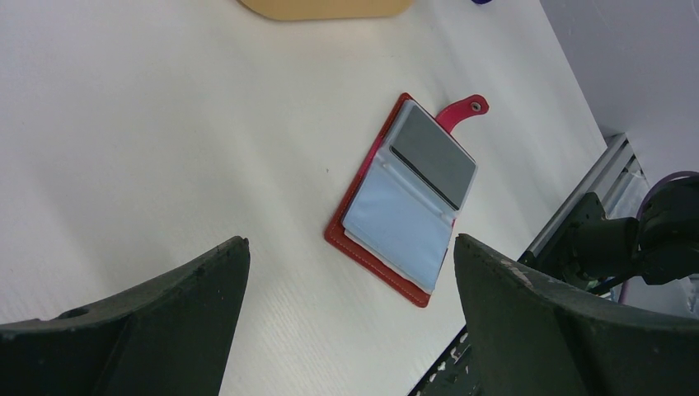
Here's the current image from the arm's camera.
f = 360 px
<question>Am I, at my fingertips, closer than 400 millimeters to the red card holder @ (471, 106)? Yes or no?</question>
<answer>Yes</answer>
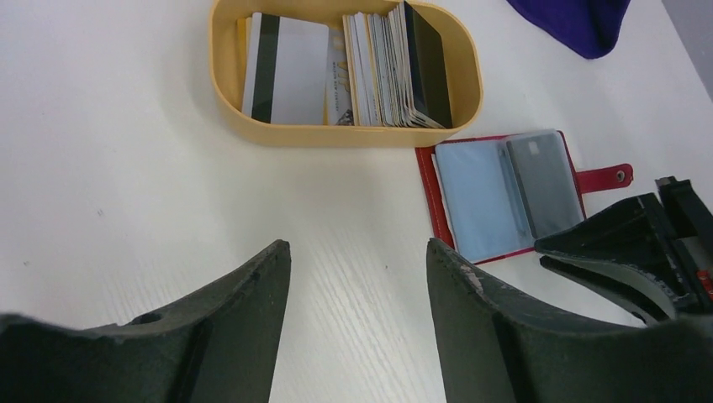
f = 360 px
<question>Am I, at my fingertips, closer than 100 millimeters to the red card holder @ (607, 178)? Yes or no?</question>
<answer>No</answer>
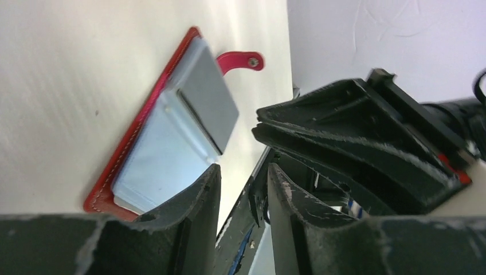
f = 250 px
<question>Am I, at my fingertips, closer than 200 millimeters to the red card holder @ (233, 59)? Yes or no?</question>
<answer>Yes</answer>
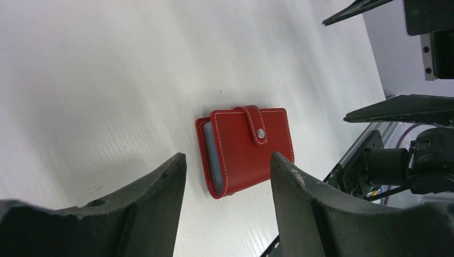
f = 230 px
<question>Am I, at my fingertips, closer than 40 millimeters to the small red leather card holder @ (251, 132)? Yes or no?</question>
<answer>No</answer>
